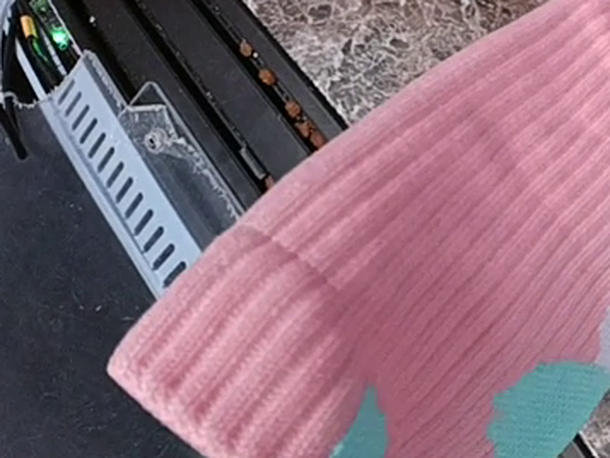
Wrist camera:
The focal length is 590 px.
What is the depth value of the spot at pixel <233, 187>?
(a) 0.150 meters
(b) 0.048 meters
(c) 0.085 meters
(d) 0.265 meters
(d)
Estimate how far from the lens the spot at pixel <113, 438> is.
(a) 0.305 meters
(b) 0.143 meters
(a)
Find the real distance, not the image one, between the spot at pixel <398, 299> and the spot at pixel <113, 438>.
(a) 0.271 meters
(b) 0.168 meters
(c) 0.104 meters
(a)
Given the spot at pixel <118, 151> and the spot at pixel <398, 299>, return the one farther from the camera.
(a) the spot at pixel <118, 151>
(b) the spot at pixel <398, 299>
(a)
